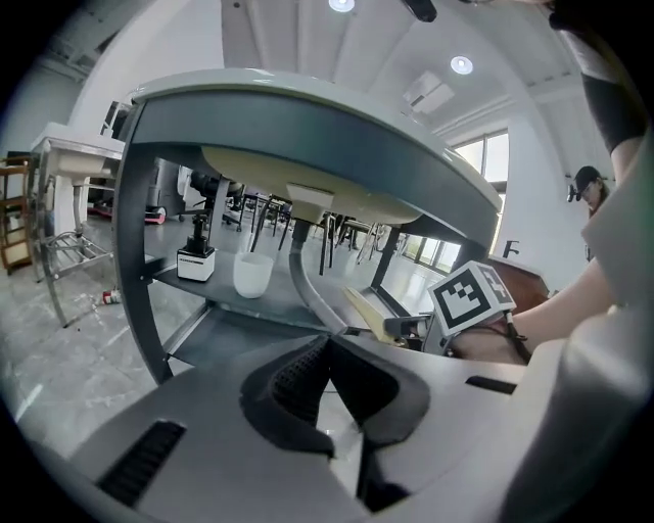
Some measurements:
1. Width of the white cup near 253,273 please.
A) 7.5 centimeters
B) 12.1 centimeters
A
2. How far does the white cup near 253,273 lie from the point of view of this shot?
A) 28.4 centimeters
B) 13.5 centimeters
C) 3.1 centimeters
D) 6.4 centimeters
A
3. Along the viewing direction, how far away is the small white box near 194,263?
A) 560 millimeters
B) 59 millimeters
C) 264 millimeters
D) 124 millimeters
C
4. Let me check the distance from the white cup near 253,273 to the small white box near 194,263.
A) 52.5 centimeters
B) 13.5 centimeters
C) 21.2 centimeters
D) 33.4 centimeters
B
